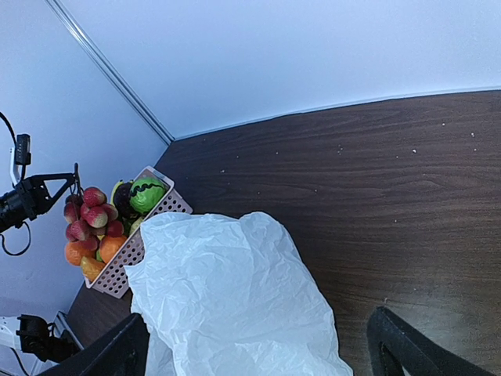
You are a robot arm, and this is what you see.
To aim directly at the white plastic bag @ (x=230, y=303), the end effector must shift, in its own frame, down.
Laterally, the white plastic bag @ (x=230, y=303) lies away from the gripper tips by 2.2 cm to the left.
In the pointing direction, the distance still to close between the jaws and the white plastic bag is 9.0 cm.
